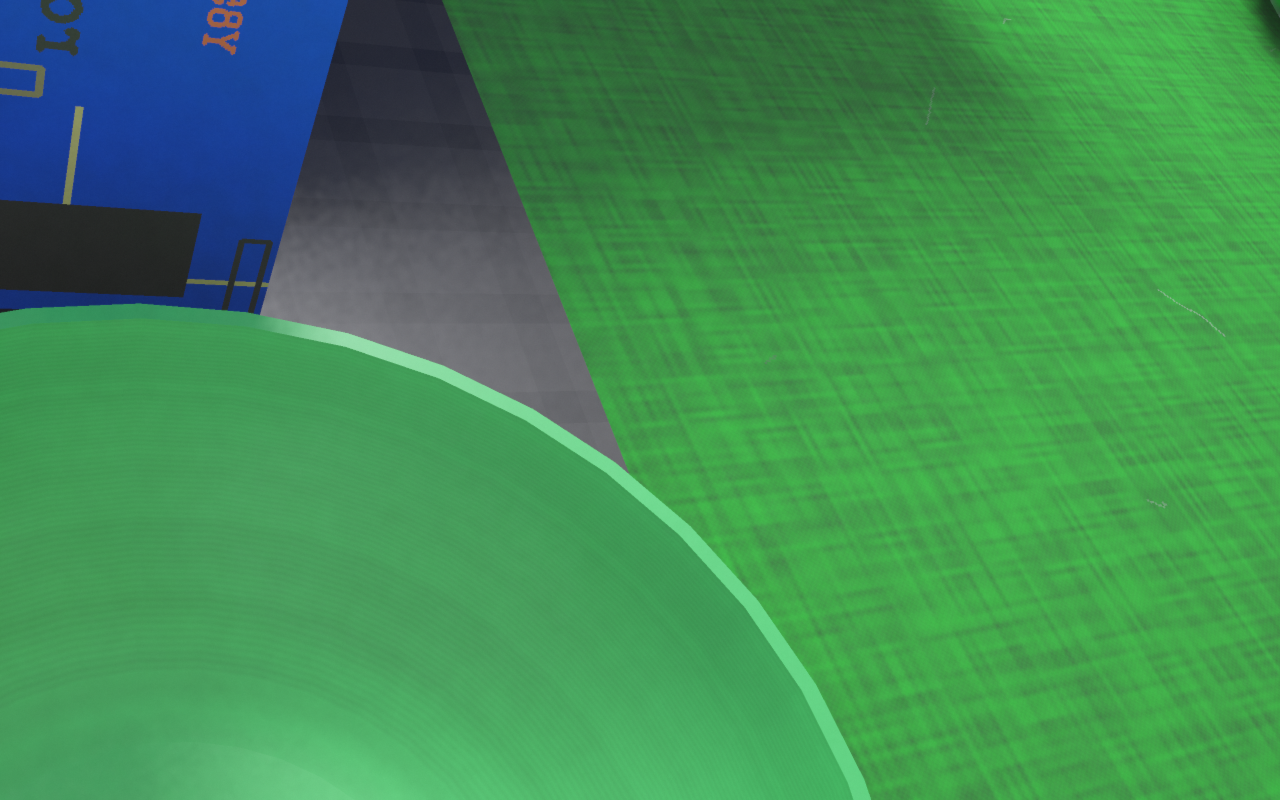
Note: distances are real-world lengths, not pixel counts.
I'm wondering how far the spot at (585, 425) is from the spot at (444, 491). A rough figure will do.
67 millimeters.
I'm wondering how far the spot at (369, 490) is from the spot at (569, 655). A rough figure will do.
42 millimeters.
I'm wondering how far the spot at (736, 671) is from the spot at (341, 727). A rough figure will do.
64 millimeters.
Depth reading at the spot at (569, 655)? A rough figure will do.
241 millimeters.
